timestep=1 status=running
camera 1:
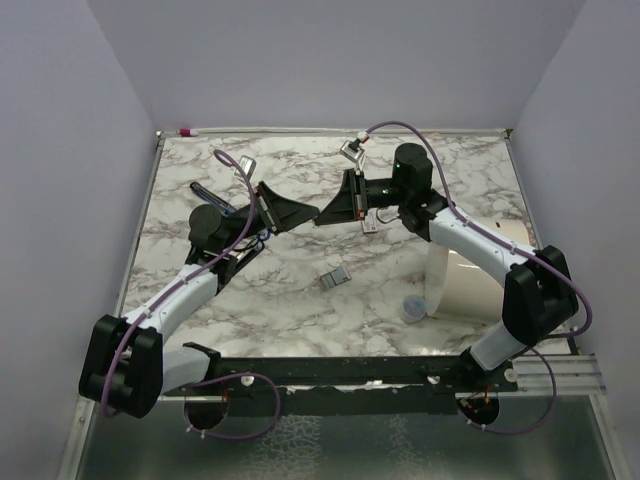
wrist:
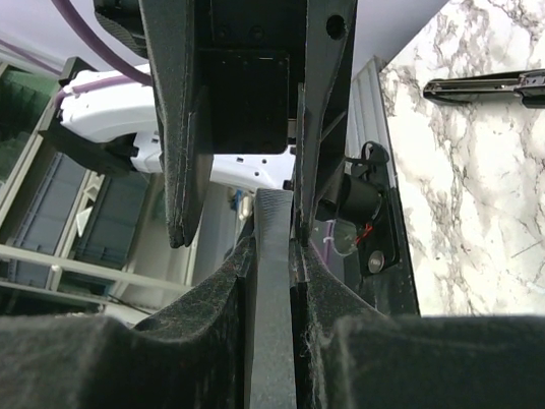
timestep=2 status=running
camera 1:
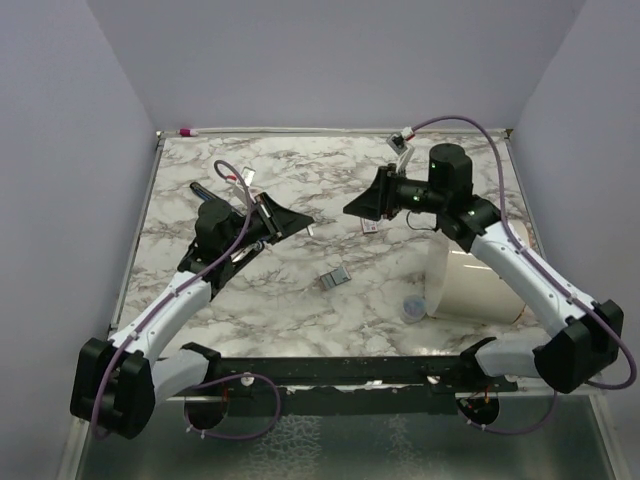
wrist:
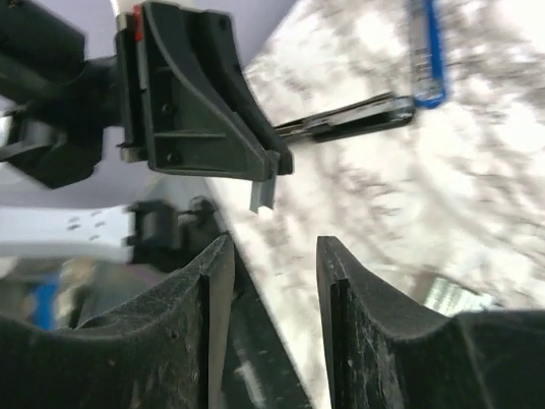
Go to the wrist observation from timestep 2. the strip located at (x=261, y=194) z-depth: 232 millimetres
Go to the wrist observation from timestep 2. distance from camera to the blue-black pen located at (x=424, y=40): 440 millimetres
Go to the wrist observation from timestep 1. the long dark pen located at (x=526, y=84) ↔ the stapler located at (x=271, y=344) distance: 387 millimetres
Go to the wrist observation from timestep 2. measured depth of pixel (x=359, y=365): 68 millimetres
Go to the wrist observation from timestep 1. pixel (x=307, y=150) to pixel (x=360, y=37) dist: 609 millimetres
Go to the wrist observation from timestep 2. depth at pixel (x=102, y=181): 816 millimetres
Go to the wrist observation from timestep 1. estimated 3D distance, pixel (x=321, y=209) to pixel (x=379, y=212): 94 millimetres
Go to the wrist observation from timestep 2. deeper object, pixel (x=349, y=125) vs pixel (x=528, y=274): pixel (x=349, y=125)
